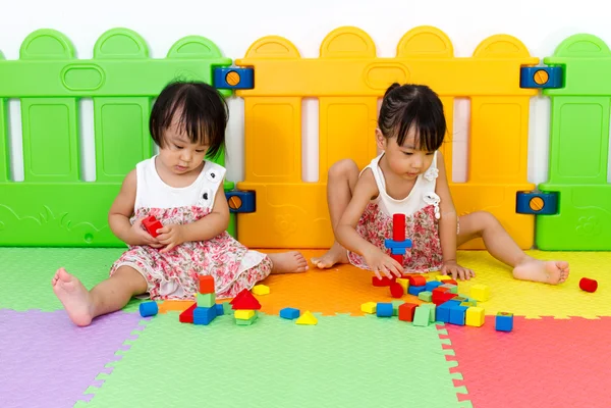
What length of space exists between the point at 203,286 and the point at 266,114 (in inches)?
27.1

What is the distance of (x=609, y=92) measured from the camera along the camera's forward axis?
188 cm

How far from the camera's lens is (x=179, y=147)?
1.58 m

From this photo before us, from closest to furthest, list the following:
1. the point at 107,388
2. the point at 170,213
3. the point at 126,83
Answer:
the point at 107,388 → the point at 170,213 → the point at 126,83

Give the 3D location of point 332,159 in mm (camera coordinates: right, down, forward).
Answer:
(69, -113, 1918)

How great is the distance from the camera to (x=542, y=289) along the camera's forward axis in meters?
1.55

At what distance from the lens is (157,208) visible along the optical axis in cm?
161

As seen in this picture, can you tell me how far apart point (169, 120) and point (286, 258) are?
40 centimetres

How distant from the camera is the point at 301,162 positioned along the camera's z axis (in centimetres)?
195

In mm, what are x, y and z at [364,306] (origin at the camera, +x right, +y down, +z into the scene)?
(108, 188, 1386)

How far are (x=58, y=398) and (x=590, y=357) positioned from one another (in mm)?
783

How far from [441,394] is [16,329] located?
73 centimetres

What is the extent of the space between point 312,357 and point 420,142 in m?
0.59

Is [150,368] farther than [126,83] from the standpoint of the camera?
No

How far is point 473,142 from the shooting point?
6.24ft

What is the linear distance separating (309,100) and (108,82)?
51 centimetres

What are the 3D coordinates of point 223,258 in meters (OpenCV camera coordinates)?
(-0.17, 0.11, 1.58)

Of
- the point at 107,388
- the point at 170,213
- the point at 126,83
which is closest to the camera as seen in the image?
the point at 107,388

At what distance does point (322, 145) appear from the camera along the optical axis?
192 cm

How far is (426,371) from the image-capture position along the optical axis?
1.09 meters

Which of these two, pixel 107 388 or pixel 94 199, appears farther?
pixel 94 199

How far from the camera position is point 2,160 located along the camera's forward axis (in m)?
1.96
